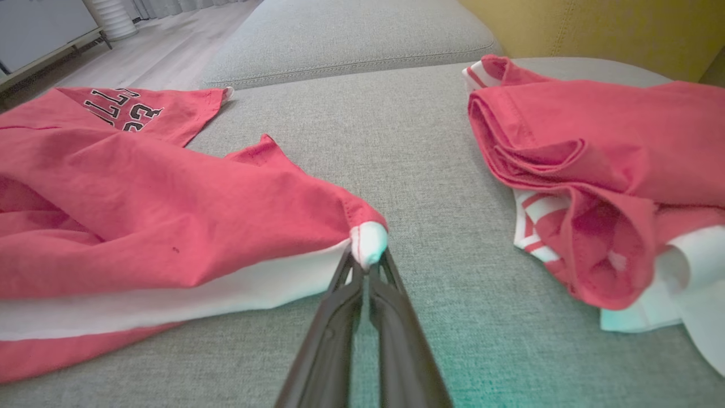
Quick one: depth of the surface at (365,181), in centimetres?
About 17.4cm

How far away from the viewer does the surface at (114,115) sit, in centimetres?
About 22.3cm

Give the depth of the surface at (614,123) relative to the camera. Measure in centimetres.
About 13.2cm

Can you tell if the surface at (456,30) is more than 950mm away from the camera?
Nope

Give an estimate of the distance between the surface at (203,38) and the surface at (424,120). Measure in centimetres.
About 245.8cm

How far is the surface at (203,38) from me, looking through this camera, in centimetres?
About 195.3cm

